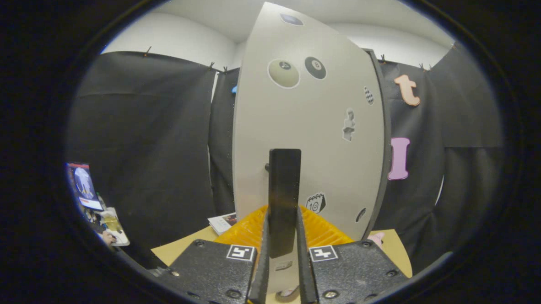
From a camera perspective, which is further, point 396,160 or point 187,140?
point 187,140

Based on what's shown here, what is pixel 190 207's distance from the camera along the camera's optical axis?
0.902m

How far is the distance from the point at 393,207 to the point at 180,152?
5.090 ft

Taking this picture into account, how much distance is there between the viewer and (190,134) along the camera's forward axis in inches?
37.32

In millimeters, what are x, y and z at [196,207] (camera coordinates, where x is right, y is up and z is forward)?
(-573, -484, 939)

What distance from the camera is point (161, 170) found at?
77.5 cm

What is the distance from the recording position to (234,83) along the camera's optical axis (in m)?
1.072

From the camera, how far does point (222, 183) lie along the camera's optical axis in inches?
41.76

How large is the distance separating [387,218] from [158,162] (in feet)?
5.408

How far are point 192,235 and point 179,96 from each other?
105.8 cm

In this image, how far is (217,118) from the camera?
1080 mm

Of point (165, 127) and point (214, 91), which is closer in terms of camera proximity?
point (165, 127)

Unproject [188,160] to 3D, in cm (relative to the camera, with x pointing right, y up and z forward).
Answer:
(-58.5, -6.9, 93.5)

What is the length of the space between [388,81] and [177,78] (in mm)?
1544

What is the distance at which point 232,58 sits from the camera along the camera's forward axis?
59.41 inches

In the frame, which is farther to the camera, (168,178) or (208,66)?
(208,66)

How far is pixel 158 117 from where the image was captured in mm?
745
